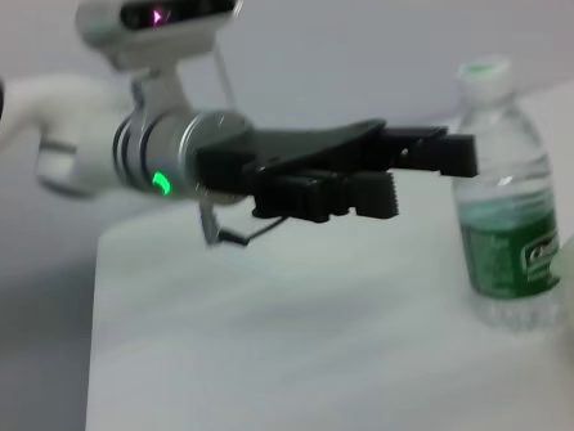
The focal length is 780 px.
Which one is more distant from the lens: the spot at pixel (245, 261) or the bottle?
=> the spot at pixel (245, 261)
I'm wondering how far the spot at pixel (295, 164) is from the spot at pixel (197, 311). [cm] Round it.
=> 28 centimeters
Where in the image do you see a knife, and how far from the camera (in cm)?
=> not in this picture
